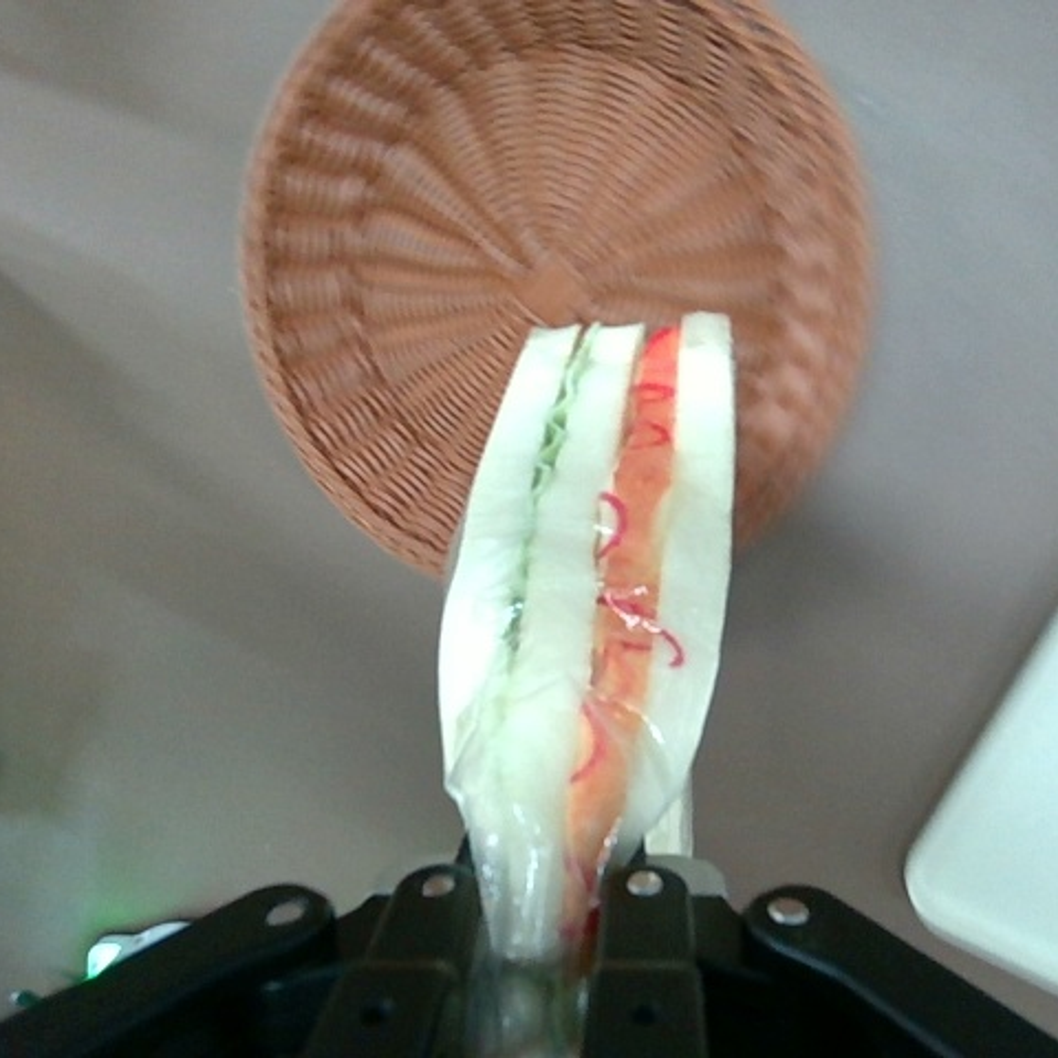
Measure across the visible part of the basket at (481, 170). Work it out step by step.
True size ≈ 28.9 cm
Edge pixels: (245, 287), (869, 287)
Apparent size = 869 - 245 = 624 px
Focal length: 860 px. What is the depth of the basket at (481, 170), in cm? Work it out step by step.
Distance from the camera = focal length * true size / apparent size = 860 * 28.9 / 624 = 39.8 cm
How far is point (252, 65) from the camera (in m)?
0.437
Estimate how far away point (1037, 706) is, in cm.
43.1
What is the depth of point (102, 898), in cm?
61.5
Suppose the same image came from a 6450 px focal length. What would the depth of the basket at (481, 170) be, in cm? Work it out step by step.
Distance from the camera = focal length * true size / apparent size = 6450 * 28.9 / 624 = 298.7 cm
